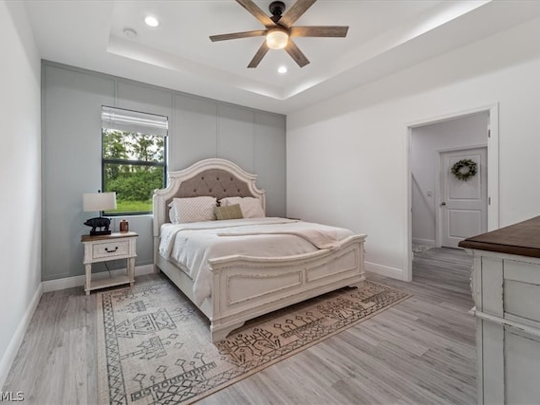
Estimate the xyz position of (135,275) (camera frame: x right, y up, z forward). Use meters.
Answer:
(-1.94, -1.04, 3.56)

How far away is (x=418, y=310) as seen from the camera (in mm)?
2614

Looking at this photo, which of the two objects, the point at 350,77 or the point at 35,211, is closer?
the point at 35,211

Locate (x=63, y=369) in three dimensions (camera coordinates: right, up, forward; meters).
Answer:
(-1.39, -1.12, 1.64)

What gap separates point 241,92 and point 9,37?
111 inches

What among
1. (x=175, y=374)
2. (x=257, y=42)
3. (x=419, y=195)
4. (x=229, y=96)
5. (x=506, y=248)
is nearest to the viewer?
(x=506, y=248)

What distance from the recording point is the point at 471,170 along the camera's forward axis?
5392 millimetres

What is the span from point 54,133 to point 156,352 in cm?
292

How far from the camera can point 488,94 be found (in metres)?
2.82

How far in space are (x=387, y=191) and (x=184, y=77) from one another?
3.28 meters

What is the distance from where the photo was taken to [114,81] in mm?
3435

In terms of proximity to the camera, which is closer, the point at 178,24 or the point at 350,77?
the point at 178,24

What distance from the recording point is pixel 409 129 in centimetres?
350

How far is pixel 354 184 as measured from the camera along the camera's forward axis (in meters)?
4.11

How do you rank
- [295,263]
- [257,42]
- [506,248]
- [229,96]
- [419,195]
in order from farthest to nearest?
[419,195]
[229,96]
[257,42]
[295,263]
[506,248]

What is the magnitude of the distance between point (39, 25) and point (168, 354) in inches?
126

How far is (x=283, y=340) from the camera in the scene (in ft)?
6.74

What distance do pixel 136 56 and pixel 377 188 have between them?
366cm

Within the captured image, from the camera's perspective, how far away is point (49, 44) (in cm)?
263

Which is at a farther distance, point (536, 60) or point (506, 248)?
point (536, 60)

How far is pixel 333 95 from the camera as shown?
4.35m

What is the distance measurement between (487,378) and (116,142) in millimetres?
4250

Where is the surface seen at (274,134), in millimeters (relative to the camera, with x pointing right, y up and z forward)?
(82, 1406, 5234)
